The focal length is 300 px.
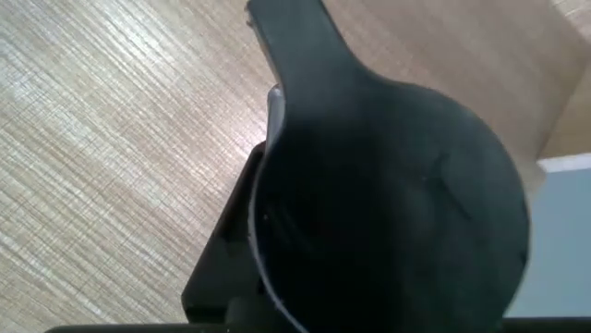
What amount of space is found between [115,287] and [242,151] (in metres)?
0.111

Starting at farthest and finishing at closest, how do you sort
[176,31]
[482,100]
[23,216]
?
[482,100]
[176,31]
[23,216]

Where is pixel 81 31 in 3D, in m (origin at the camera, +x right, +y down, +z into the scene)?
(-0.136, -0.086, 0.192)

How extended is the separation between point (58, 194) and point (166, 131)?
70 millimetres

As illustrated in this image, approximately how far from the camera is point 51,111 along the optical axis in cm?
17.9

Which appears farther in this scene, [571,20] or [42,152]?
[571,20]

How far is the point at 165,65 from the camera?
0.204m

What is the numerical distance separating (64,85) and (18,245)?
9.5cm

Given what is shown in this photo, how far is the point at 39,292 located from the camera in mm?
164

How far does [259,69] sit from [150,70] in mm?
75

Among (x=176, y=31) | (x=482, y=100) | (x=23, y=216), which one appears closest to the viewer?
(x=23, y=216)

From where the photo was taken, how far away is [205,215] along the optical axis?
195 millimetres

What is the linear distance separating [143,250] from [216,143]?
3.13 inches

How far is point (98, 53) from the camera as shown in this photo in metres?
0.193

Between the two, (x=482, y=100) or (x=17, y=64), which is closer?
(x=17, y=64)

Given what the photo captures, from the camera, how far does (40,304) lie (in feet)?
0.536

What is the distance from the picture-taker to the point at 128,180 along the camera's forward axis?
18.5 cm

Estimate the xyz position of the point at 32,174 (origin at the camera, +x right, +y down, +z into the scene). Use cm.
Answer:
(-14.9, 0.5, 17.2)

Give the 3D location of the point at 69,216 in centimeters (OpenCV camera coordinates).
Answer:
(-13.0, 2.9, 17.3)

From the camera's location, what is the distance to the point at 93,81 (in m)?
0.189

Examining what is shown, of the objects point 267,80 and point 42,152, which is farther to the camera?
point 267,80

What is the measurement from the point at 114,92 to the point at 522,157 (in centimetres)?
30.8

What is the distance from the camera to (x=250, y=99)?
0.217 meters
